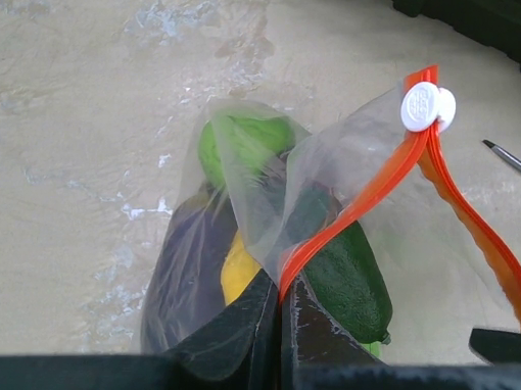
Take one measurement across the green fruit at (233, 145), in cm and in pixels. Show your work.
True size ~ 7.9 cm
Opposite edges: (200, 158), (291, 124)
Size in pixels = sqrt((291 - 200)**2 + (158 - 124)**2) = 97 px
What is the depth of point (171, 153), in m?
0.357
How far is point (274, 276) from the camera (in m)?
0.126
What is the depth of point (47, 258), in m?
0.349
